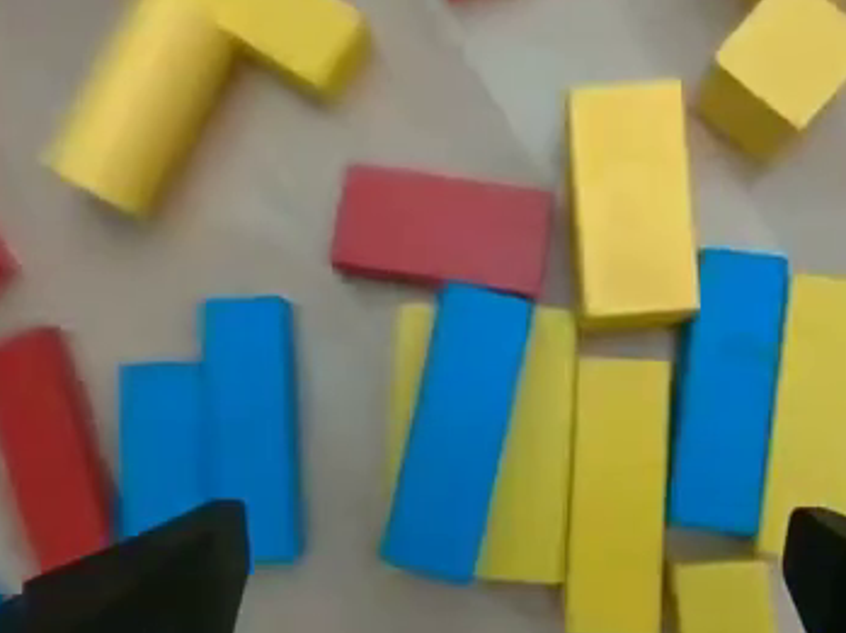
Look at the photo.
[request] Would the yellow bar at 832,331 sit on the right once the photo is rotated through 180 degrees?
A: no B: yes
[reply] A
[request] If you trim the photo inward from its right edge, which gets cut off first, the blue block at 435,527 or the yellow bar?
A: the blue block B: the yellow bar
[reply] B
